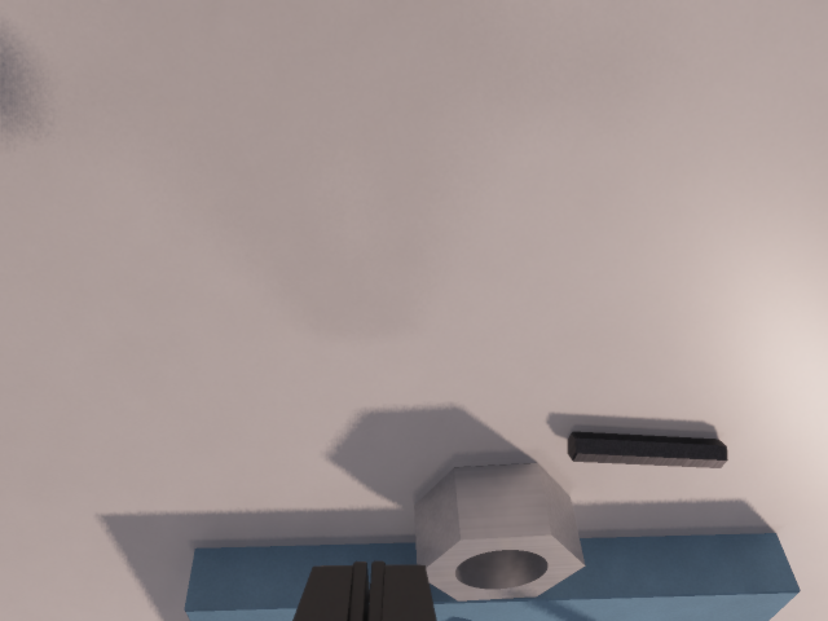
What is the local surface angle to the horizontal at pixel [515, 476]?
90°
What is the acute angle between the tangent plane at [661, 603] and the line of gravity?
90°
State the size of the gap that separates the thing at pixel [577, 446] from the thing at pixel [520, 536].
1.0 cm
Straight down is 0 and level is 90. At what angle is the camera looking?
47°
